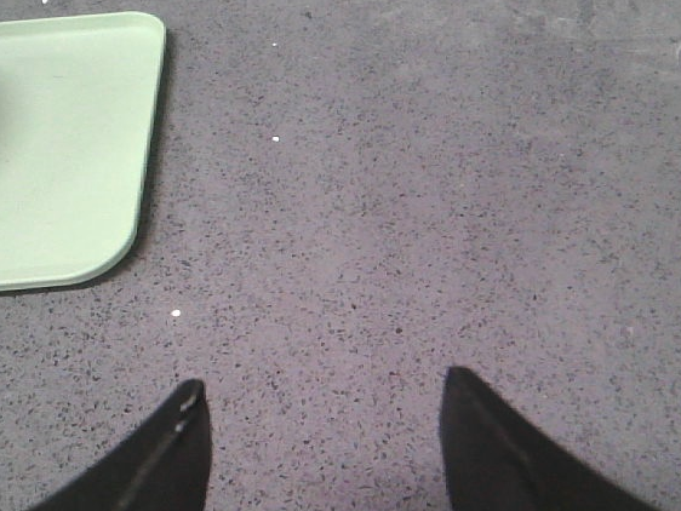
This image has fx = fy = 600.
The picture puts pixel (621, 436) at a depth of 27.0 cm.
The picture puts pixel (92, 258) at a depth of 33.4 cm.
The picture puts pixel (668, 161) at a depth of 37.4 cm.
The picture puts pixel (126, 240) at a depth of 33.0 cm.
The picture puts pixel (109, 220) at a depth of 35.3 cm.
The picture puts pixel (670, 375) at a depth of 28.8 cm.
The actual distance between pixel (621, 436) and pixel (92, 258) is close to 28.3 cm.
